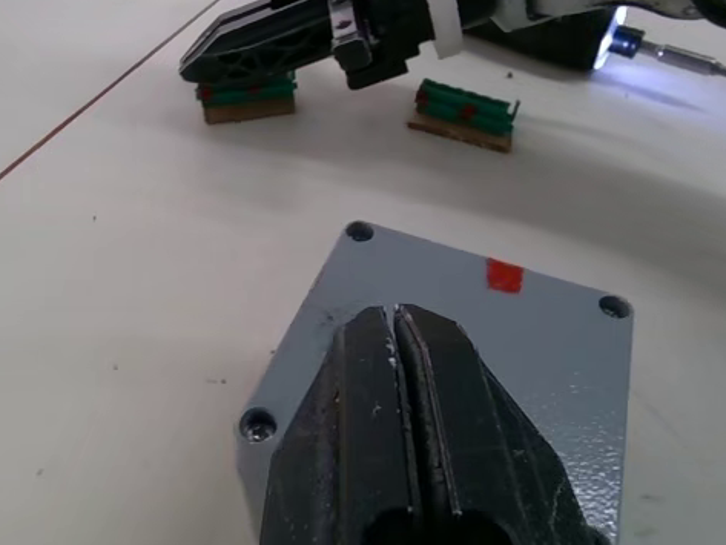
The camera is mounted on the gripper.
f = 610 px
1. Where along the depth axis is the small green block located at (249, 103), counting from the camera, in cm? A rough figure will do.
approx. 28 cm
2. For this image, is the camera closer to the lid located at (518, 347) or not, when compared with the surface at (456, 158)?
yep
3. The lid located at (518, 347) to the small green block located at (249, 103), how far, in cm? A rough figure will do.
approx. 20 cm
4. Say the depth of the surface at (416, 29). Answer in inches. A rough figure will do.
approx. 10 in
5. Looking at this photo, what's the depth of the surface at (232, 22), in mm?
approx. 269 mm
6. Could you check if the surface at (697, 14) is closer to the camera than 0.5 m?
yep
